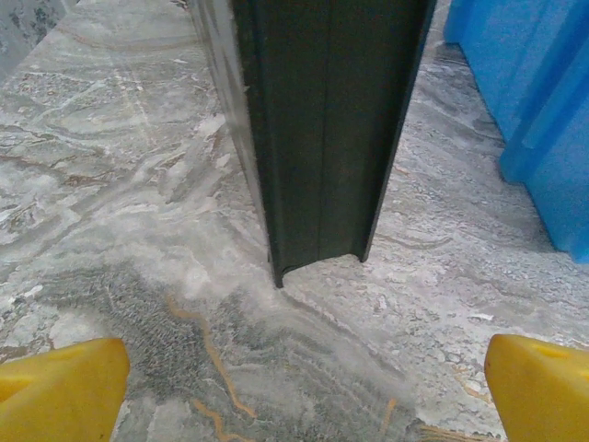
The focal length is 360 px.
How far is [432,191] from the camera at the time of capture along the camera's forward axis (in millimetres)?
190

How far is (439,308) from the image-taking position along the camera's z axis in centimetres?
15.2

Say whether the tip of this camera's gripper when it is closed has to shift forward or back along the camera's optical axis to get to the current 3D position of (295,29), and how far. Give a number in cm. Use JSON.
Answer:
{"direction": "back", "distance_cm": 1.9}

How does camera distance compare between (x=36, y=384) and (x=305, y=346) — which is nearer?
(x=36, y=384)

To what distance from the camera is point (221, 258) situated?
16.9 centimetres

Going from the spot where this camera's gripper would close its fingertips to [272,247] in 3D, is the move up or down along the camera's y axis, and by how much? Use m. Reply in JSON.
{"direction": "up", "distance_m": 0.026}

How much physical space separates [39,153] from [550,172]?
276 mm

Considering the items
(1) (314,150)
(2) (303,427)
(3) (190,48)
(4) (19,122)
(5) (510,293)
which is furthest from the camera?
(3) (190,48)

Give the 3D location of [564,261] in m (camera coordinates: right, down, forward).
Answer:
(0.122, 0.019, 0.164)

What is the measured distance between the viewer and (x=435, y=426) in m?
0.127

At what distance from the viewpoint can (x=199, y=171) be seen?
0.661ft

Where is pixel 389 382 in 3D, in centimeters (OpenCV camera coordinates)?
(3.4, 6.1, 13.6)

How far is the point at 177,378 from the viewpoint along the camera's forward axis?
0.139 meters

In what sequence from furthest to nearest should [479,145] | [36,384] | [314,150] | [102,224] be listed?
[479,145], [102,224], [314,150], [36,384]

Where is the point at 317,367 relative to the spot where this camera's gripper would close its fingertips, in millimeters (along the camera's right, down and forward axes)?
(6, 22, 47)

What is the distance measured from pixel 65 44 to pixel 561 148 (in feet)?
1.131

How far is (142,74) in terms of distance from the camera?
0.847ft

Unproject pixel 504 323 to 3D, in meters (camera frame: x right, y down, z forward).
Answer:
(0.085, 0.042, 0.148)

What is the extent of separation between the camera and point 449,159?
0.663 feet

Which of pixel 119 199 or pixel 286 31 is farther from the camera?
pixel 119 199

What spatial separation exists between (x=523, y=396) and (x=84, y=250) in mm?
182

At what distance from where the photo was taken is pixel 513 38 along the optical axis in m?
0.189

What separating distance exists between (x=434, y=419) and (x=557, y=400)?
7.1 centimetres

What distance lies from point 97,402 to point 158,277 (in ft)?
0.282

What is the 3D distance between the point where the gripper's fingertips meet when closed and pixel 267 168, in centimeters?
5.1

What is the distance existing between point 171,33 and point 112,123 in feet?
0.364
